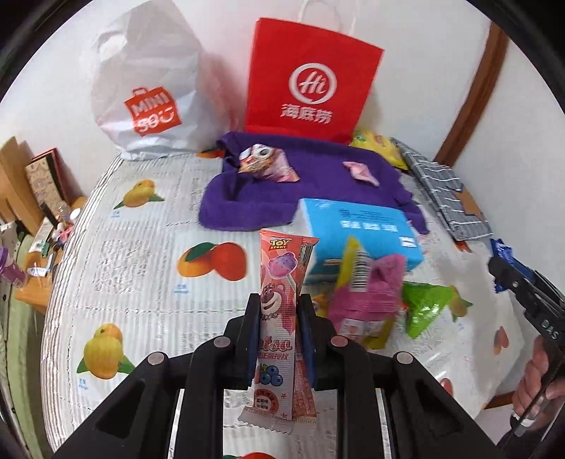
please estimate depth for the surface at <255, 181>
Give it in centimeters.
=> 33.3
Give me the range from the camera to the surface at <414, 119>. Give it in centimeters.
=> 47.4
From where this photo was taken, how far away is the surface at <269, 391>? Give it in centimeters.
=> 8.4
From the camera, how far is the surface at <333, 344>? Give it in centimeters.
=> 7.2
Let me know the depth of the surface at <385, 222>. Give it in centimeters.
=> 24.2
